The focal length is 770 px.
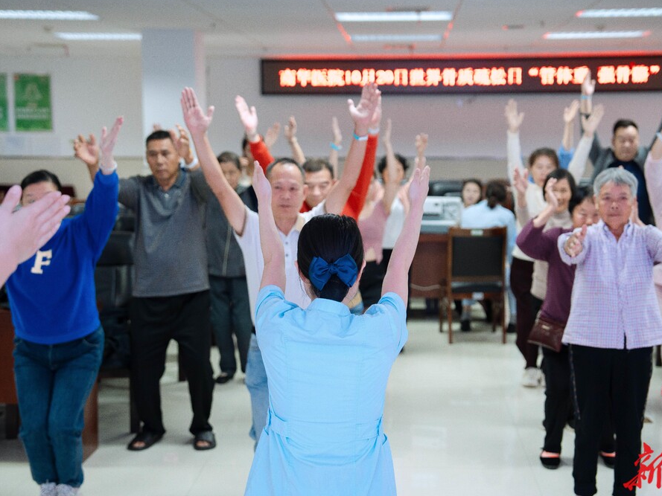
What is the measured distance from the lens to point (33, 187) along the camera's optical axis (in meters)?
3.22

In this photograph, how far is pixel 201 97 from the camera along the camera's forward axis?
9.22m

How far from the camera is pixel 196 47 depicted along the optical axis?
9007mm

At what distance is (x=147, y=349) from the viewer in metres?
4.04

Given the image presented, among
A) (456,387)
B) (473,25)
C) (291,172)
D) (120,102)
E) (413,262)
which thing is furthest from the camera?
(120,102)

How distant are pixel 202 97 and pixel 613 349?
283 inches

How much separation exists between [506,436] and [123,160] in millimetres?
9211

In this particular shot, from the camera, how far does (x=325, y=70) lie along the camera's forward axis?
34.1 feet

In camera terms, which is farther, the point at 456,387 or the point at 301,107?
the point at 301,107

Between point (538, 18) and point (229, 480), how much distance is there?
6.28 m

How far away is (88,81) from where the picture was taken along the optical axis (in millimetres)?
12073

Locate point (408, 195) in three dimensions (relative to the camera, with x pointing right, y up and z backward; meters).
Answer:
(0.21, 0.14, -2.06)

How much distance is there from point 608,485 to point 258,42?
7.85 m

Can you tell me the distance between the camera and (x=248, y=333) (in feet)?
17.3

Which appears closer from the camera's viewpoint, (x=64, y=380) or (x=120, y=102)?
(x=64, y=380)

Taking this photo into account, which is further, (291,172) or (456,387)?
(456,387)

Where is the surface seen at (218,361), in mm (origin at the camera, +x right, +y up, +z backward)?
(-882, -889, -6031)

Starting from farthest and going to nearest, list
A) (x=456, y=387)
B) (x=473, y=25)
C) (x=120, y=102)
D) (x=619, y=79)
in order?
(x=120, y=102) > (x=619, y=79) > (x=473, y=25) > (x=456, y=387)

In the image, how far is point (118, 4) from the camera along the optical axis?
287 inches

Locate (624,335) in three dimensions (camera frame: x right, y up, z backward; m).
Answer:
(1.13, -0.34, -2.90)

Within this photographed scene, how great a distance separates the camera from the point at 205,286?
406cm

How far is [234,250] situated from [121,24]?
15.0 ft

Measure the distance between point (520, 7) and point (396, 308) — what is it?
20.6 feet
